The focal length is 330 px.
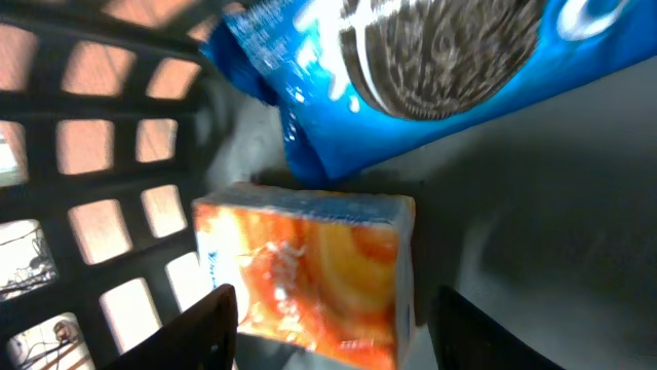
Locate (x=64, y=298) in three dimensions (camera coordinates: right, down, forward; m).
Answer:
(-0.082, 0.035, 0.101)

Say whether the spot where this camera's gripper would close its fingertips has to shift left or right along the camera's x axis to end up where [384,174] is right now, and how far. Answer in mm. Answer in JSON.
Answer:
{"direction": "right", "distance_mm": 19}

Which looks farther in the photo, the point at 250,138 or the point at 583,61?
the point at 250,138

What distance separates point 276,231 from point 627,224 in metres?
0.095

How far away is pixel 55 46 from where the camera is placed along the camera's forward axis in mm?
80

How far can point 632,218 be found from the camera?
86 mm

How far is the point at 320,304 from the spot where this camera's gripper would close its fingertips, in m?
0.003

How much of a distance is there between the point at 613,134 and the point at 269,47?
8.9cm

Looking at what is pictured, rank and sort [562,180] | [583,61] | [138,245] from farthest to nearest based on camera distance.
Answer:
[138,245], [562,180], [583,61]

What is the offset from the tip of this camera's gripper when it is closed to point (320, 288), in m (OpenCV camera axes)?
(-0.002, -0.004, 0.001)

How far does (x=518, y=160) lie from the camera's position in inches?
3.72

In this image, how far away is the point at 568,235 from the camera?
93 millimetres

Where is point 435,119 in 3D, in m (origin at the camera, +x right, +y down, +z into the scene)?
(0.025, -0.016, 0.081)

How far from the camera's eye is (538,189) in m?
0.094

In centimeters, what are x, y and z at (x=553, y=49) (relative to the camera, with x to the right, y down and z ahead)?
(4.4, -2.7, 6.5)

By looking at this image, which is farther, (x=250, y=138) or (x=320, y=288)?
(x=250, y=138)

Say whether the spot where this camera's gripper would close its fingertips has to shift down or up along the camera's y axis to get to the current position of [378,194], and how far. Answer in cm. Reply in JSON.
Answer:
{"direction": "up", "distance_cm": 3.0}

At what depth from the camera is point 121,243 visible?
4.57 inches

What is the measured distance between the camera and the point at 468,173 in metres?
0.101

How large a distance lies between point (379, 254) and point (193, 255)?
8.7 centimetres

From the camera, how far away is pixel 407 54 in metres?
0.069

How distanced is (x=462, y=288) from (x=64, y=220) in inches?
5.10

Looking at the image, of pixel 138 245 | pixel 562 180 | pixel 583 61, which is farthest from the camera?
pixel 138 245

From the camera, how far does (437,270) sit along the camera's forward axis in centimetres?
11.3

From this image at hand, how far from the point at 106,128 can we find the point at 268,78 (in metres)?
0.059

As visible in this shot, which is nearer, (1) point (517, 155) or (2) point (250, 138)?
(1) point (517, 155)

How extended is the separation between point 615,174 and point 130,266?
0.152 m
